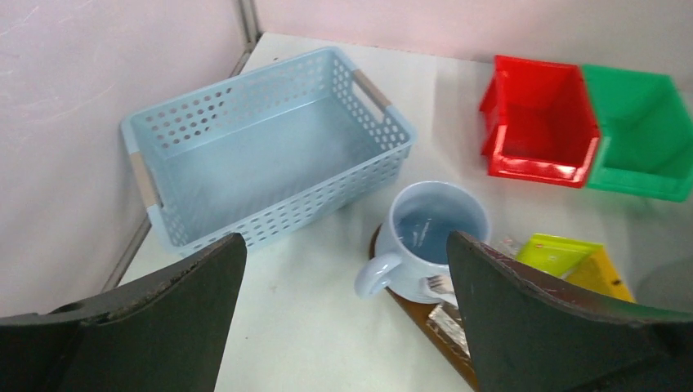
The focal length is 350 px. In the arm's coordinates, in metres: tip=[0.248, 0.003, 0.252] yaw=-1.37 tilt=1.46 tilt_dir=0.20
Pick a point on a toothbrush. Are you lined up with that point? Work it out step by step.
Toothbrush: pixel (441, 286)
Where the gripper would land if lowered straight down: (347, 352)
Offset right in the picture ~ 0.081 m
Offset up in the picture ~ 0.037 m
Picture right, in the arm's axes = (cos(yaw), sin(yaw)) = (cos(-1.37), sin(-1.37)) = (0.199, -0.980)
Picture up, in the arm's axes = (-sin(yaw), cos(yaw)) = (0.980, 0.199)
Move = offset right * picture right + offset up * picture up = 0.081 * (0.199, -0.980) + 0.037 * (0.980, 0.199) = (0.052, -0.072) m
New position = tip + move = (0.248, 0.003) + (0.052, -0.072) = (0.300, -0.069) m
Distance to move = sqrt(0.052**2 + (-0.072)**2) = 0.089 m
Lined up (within 0.02 m)? 0.089 >= 0.02, so no
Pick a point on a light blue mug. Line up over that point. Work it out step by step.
Light blue mug: pixel (434, 210)
Where the gripper would land if lowered straight down: (347, 352)
Offset right in the picture ~ 0.091 m
Offset up in the picture ~ 0.125 m
Picture right, in the arm's axes = (cos(yaw), sin(yaw)) = (cos(-1.37), sin(-1.37)) = (0.199, -0.980)
Picture up, in the arm's axes = (-sin(yaw), cos(yaw)) = (0.980, 0.199)
Move = offset right * picture right + offset up * picture up = 0.091 * (0.199, -0.980) + 0.125 * (0.980, 0.199) = (0.141, -0.064) m
New position = tip + move = (0.248, 0.003) + (0.141, -0.064) = (0.389, -0.061) m
Distance to move = sqrt(0.141**2 + (-0.064)**2) = 0.155 m
Lined up already (within 0.02 m)? 0.155 >= 0.02, so no
